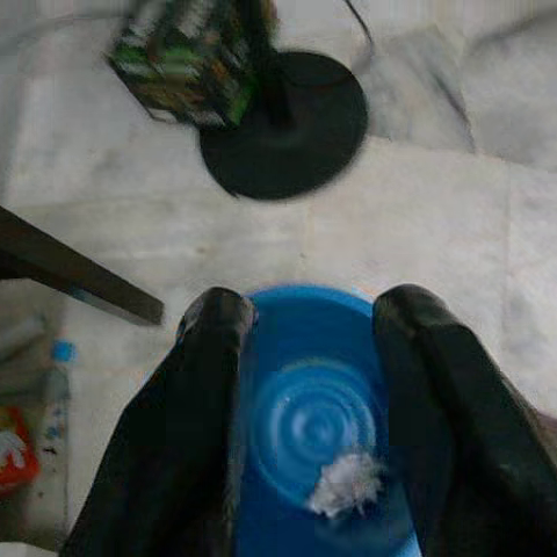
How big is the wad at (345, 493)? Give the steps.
True size ≈ 8.8 cm
Edges: (332, 520), (366, 451)
Apparent size = √((366 - 332)² + (520 - 451)²) = 77 px
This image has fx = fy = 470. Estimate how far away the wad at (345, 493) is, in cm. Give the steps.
Depth = focal length · true size / apparent size = 470 · 8.8 / 77 = 53.7 cm
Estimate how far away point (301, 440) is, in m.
0.631
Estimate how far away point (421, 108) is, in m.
0.731
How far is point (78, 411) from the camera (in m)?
0.718
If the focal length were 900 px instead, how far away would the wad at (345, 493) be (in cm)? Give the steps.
Depth = focal length · true size / apparent size = 900 · 8.8 / 77 = 102.9 cm
